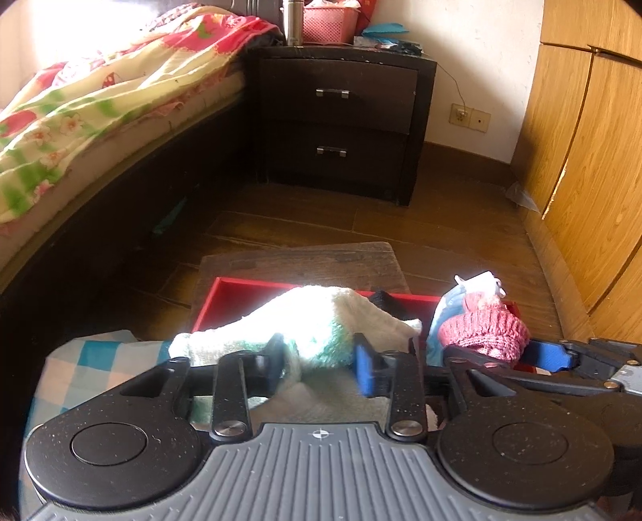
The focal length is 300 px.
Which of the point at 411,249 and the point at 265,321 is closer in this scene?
the point at 265,321

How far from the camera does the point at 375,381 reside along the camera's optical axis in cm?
9.5

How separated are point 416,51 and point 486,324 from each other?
882mm

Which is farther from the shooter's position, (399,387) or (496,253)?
(496,253)

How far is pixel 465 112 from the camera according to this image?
97.8 centimetres

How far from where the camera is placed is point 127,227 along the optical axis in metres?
0.495

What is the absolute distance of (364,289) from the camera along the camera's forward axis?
36.1 centimetres

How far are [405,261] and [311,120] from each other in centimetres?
48.6

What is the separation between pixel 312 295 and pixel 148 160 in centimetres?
54.0

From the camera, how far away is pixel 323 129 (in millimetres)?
819

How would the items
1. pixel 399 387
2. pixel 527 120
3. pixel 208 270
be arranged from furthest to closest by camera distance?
pixel 527 120
pixel 208 270
pixel 399 387

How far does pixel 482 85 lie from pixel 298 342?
123.7 centimetres

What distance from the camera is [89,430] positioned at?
0.047 metres

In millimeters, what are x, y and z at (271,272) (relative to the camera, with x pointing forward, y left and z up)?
(381, 63, -1)

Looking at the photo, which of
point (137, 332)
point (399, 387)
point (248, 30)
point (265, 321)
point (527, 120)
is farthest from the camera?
point (527, 120)

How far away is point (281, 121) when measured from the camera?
0.831 m

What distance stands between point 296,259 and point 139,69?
691 millimetres

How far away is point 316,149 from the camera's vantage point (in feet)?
2.873

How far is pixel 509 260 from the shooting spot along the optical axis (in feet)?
2.565

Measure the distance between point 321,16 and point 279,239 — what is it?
735mm

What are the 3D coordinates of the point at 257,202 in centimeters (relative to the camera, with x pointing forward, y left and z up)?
(93.7, 20.5, 22.2)

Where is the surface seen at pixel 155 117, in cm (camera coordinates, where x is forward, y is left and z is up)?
(47.1, 32.5, 30.4)
